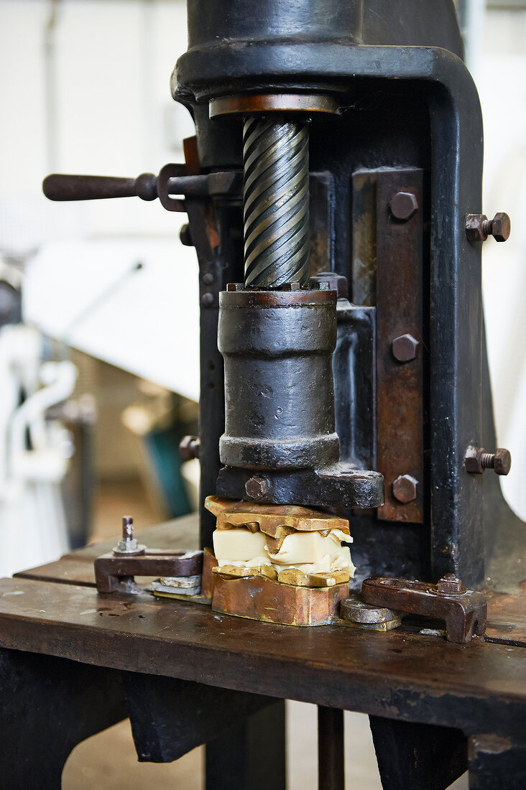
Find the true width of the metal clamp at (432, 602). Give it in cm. 3.8 centimeters wide.
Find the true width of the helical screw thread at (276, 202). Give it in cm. 5.4 centimeters wide.
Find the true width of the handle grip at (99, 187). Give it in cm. 2.2 centimeters wide.
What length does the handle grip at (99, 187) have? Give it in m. Best guess, 0.107 meters.
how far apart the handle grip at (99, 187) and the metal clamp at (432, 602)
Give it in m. About 0.497 meters apart.
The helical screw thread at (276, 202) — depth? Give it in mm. 1244 millimeters, roughly.
